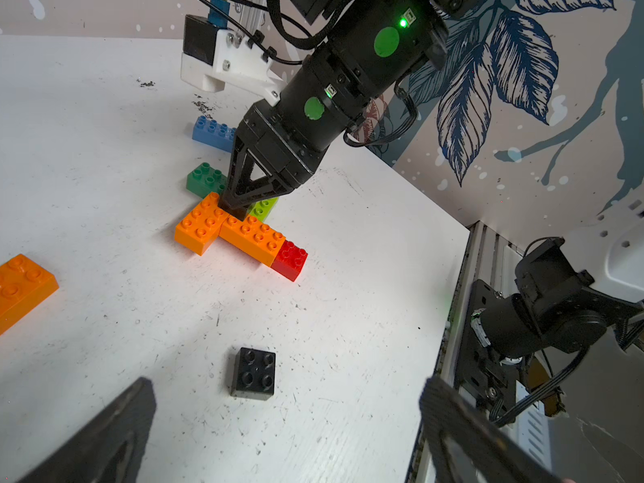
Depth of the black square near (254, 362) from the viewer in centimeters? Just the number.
22.8
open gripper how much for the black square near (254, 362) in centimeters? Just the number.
3.3
